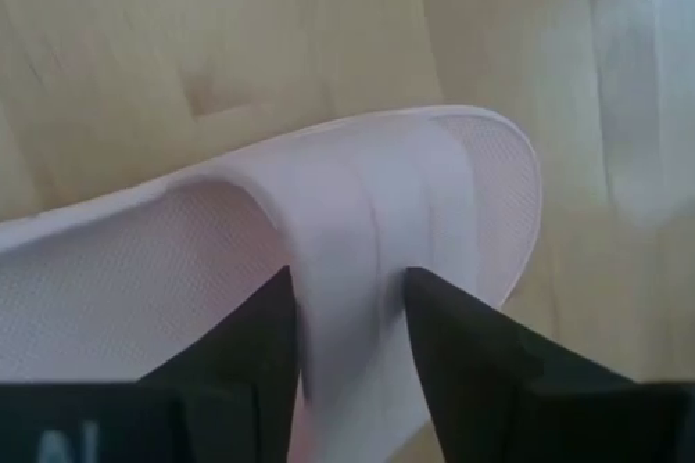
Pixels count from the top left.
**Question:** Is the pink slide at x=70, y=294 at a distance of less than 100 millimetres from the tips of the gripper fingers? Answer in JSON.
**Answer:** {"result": true}

